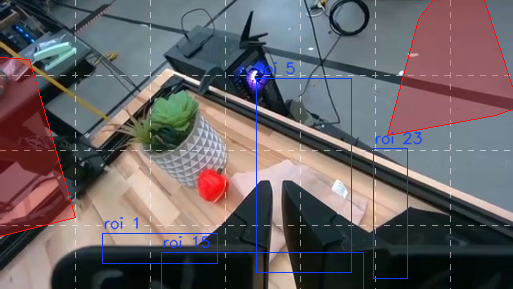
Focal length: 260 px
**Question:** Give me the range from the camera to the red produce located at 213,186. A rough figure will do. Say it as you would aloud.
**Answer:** forty-nine centimetres

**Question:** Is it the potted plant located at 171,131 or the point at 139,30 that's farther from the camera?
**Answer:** the point at 139,30

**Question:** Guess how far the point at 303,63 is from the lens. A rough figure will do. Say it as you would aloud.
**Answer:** two hundred one centimetres

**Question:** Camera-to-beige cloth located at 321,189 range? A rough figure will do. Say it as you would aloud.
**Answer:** forty-one centimetres

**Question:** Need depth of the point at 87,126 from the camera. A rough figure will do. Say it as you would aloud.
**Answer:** two hundred seventy-four centimetres

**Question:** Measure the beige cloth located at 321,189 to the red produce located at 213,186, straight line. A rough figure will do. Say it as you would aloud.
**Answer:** twenty centimetres

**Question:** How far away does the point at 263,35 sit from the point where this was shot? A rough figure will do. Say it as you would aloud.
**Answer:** one hundred sixteen centimetres

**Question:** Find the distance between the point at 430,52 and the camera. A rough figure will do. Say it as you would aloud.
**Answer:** one hundred sixty-three centimetres

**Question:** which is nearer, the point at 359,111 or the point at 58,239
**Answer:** the point at 58,239

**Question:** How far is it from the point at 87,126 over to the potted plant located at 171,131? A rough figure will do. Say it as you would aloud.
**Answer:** two hundred seventy-nine centimetres

